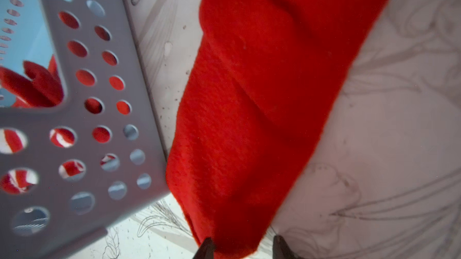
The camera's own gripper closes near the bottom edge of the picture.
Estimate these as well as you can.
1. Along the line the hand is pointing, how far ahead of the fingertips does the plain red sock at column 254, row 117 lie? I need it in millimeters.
18 millimetres
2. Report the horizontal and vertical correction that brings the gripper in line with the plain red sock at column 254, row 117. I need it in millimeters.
5 millimetres right, then 63 millimetres up
